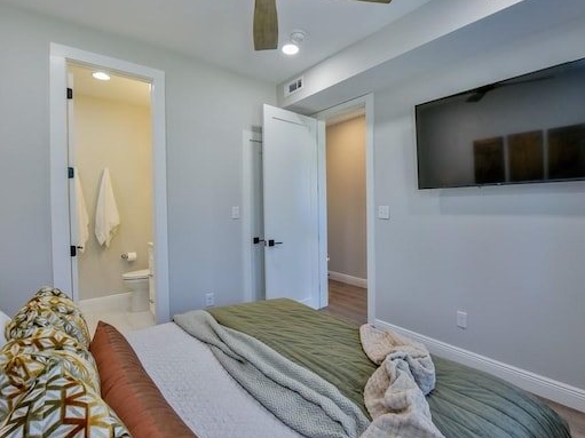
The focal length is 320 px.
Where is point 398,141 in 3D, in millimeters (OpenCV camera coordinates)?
(933, -681, 2700)

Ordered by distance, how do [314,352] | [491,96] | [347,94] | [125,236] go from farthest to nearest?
[125,236] > [347,94] > [491,96] > [314,352]

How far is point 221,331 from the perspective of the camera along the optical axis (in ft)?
5.21

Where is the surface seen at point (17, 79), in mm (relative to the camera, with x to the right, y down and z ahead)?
(-1792, -919, 2179)

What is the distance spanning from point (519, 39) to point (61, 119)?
3.14 m

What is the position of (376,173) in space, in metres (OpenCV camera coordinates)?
(0.78, -0.43, 2.90)

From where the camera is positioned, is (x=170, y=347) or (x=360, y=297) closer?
(x=170, y=347)

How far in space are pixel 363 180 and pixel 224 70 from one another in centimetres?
255

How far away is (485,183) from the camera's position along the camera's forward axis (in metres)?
2.08

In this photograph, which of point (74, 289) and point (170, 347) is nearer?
point (170, 347)

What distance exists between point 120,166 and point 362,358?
378 centimetres

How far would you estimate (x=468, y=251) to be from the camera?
2.28 metres

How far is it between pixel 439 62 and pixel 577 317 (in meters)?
1.93

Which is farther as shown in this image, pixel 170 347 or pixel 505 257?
pixel 505 257

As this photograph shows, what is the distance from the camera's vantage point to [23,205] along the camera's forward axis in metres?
2.21

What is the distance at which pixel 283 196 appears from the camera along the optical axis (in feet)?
10.7

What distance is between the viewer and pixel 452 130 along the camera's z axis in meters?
2.24

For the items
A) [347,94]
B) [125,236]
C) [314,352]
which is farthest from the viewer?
[125,236]

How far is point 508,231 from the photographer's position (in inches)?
81.1

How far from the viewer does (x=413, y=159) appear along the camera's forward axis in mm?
2600

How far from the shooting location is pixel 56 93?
2285 mm

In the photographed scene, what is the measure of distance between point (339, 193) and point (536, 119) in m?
3.43

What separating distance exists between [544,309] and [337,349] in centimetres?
148
